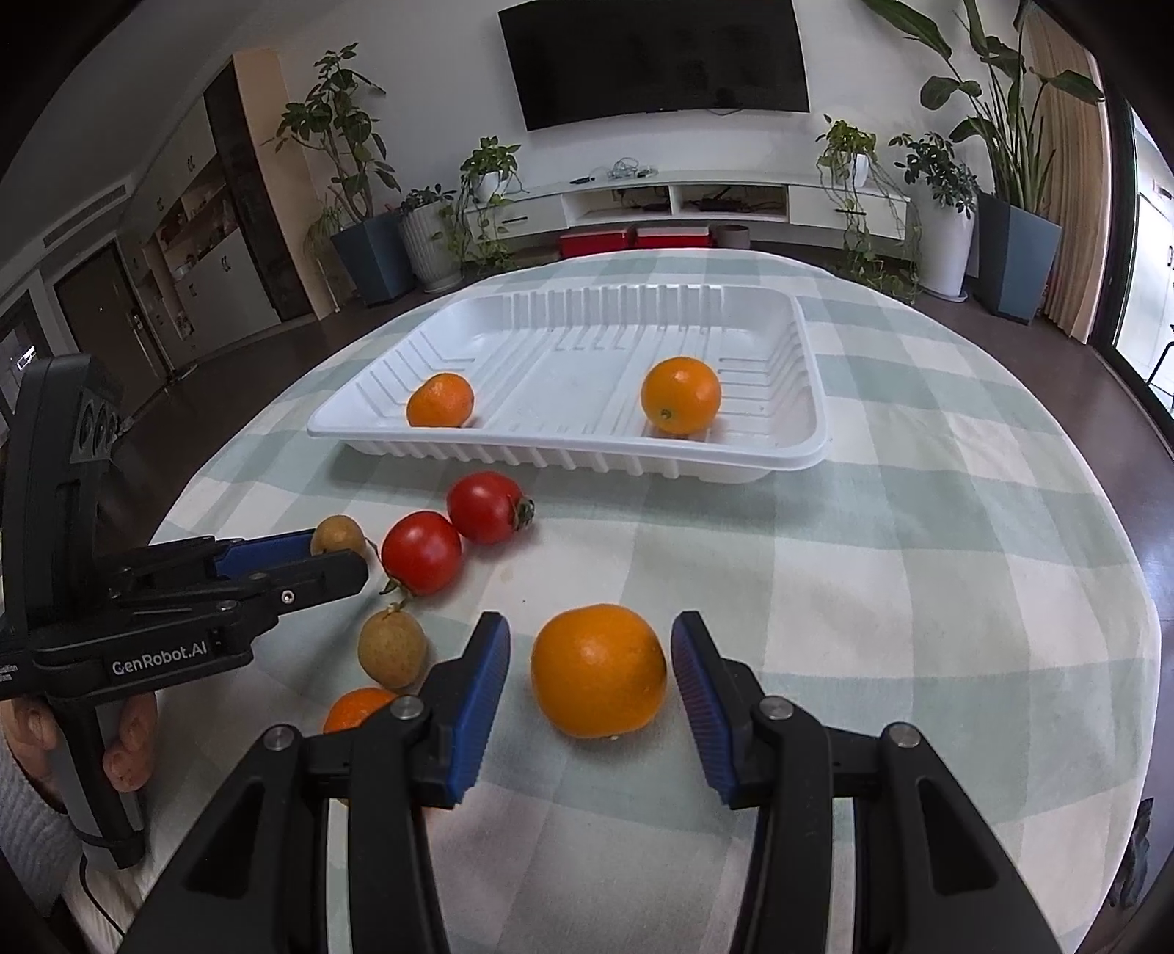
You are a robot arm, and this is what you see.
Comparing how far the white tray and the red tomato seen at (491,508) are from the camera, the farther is the white tray.
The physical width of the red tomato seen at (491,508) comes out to 0.029 m.
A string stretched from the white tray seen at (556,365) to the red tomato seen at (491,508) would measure 0.149 m.
